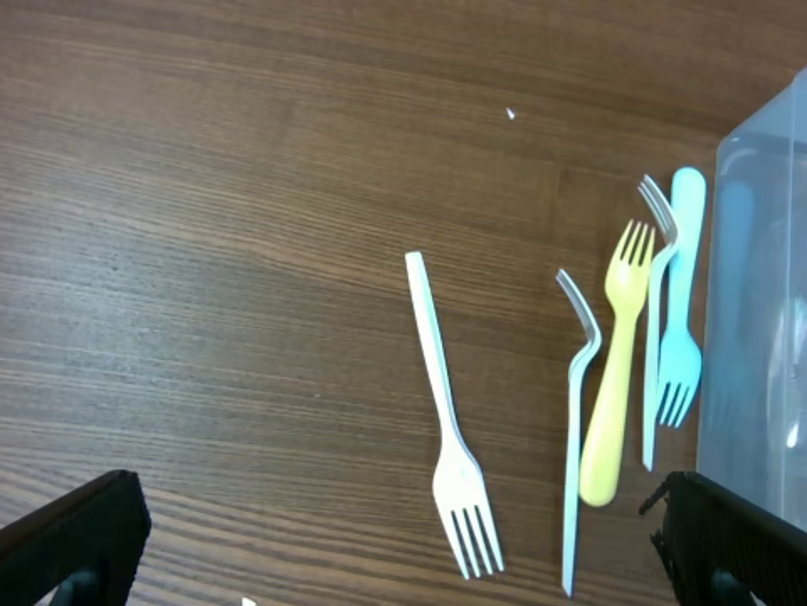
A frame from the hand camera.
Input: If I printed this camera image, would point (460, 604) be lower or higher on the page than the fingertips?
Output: Lower
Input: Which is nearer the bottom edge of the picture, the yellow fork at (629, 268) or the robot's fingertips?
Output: The robot's fingertips
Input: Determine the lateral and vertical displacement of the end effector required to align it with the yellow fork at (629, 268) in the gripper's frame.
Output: Right 0.129 m / down 0.048 m
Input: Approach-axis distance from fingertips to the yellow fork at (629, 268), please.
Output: 0.223 m
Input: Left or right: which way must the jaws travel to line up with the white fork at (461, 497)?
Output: Right
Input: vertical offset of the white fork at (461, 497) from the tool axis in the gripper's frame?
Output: Down 0.138 m
